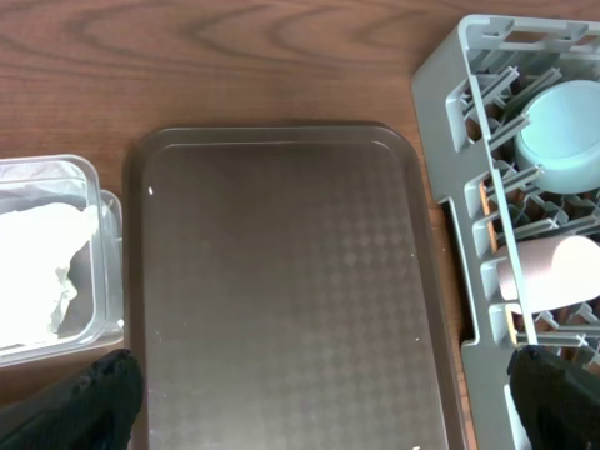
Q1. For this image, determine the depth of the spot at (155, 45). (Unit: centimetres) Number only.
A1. 43.7

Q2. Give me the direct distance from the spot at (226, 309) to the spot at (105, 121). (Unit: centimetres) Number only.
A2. 21.9

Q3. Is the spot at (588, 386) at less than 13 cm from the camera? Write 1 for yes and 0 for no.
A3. 1

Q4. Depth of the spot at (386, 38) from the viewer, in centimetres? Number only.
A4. 49.1

